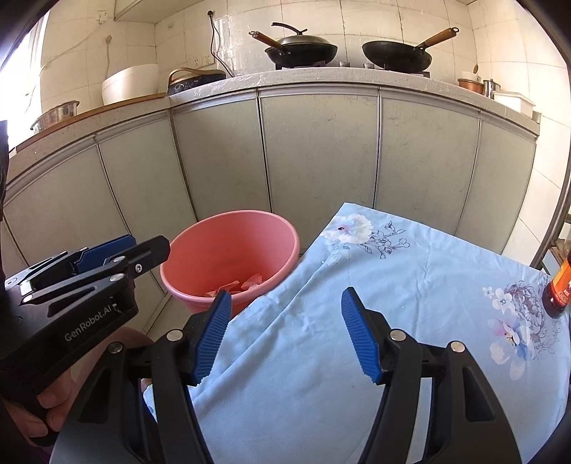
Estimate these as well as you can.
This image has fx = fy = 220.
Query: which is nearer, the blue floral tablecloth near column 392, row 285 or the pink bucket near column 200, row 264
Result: the blue floral tablecloth
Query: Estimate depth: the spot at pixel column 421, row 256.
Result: 282 millimeters
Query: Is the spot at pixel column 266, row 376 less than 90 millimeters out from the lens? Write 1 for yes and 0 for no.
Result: 0
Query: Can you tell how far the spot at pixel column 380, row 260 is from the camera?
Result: 288 millimeters
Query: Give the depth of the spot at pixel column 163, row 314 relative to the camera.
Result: 769 millimeters
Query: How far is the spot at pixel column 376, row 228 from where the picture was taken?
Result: 336 millimeters
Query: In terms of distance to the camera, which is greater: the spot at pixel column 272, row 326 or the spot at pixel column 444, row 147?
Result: the spot at pixel column 444, row 147
